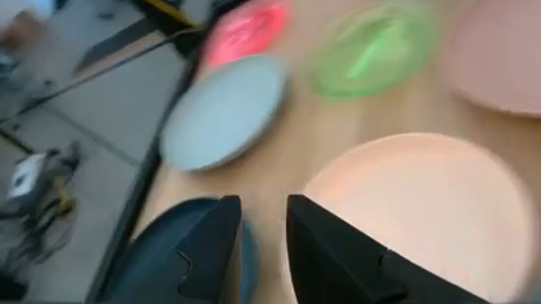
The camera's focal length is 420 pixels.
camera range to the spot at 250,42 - 27 inches
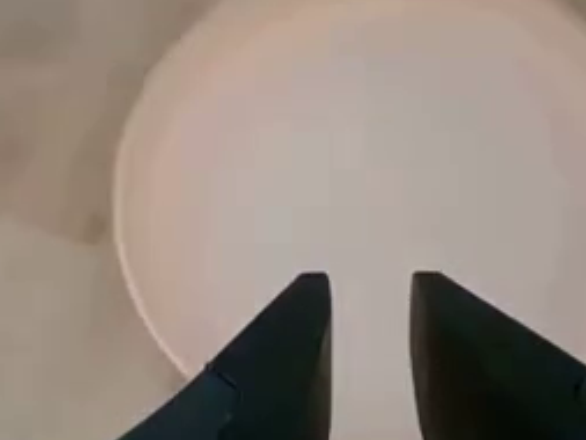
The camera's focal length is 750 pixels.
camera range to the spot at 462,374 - 3 inches
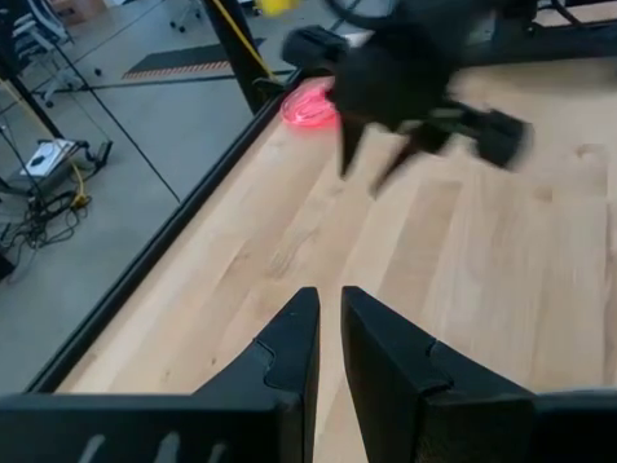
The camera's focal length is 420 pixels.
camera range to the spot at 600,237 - 16 inches
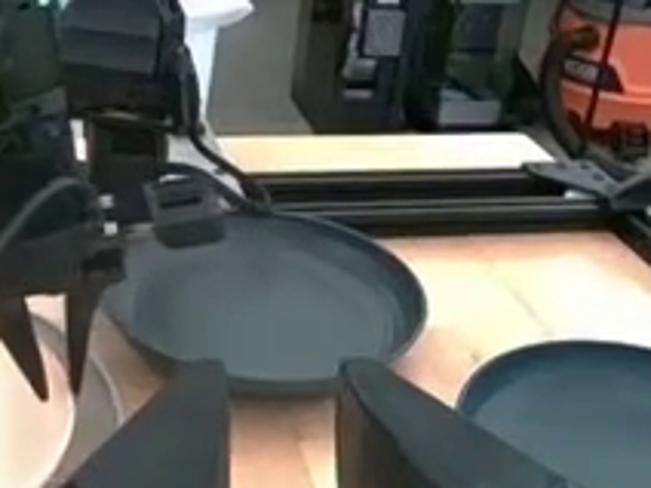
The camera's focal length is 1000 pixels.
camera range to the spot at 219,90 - 117 inches
